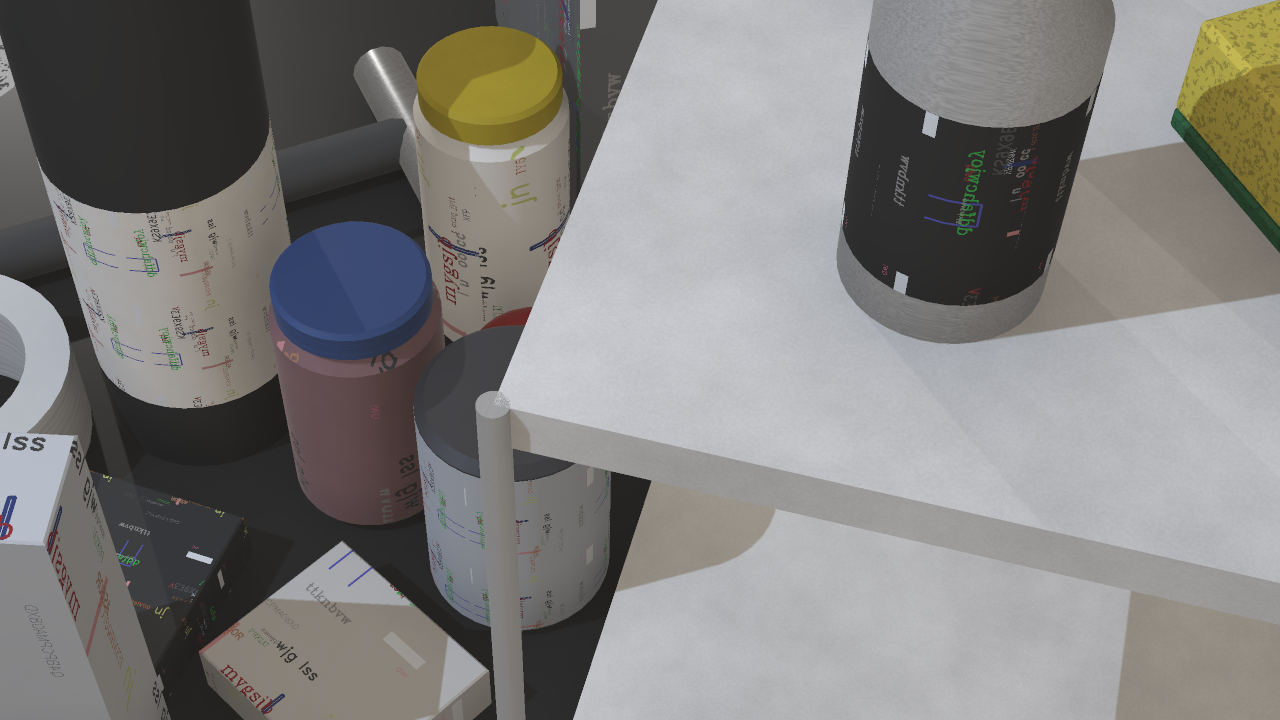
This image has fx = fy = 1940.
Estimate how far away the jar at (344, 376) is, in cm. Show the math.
Physical size ≈ 6.0 cm
Opposite edges: (281, 388), (430, 360)
Size in the image = √((430 − 281)² + (388 − 360)²) = 152 px
Depth = focal length × physical size ÷ size in the image = 1940 × 6.0 ÷ 152 = 76.6 cm
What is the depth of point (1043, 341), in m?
0.50
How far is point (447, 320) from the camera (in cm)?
86.3
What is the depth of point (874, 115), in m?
0.46
